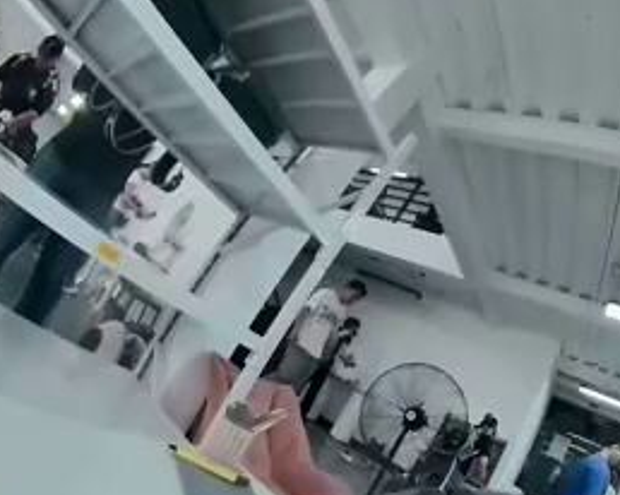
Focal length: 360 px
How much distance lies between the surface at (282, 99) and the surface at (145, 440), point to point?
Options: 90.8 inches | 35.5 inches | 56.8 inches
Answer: 56.8 inches
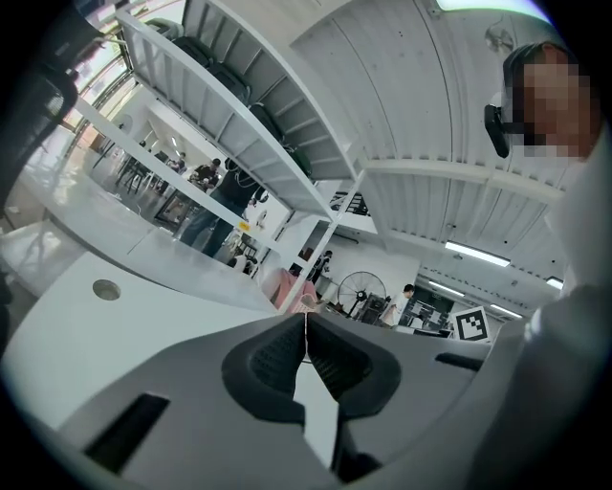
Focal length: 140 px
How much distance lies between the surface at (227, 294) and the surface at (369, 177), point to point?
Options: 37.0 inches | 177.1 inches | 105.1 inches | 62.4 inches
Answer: 105.1 inches
